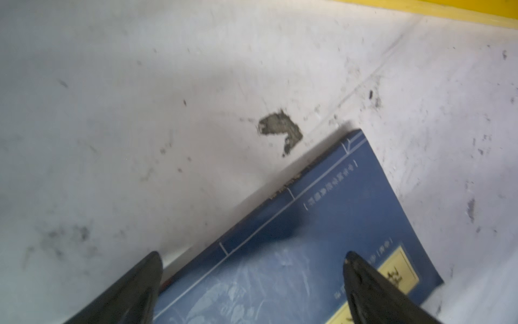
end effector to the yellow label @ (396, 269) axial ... 2cm
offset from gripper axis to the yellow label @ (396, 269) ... 10cm right, 4cm down
